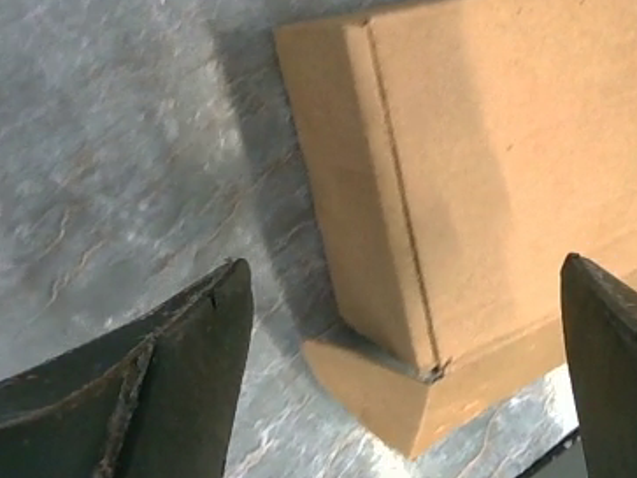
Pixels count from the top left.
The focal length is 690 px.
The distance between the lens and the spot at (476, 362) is 18 cm.
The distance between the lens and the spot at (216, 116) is 19 cm.
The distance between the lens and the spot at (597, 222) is 19 cm.
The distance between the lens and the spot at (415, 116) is 16 cm.
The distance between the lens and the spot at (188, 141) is 19 cm.
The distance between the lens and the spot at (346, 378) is 21 cm.
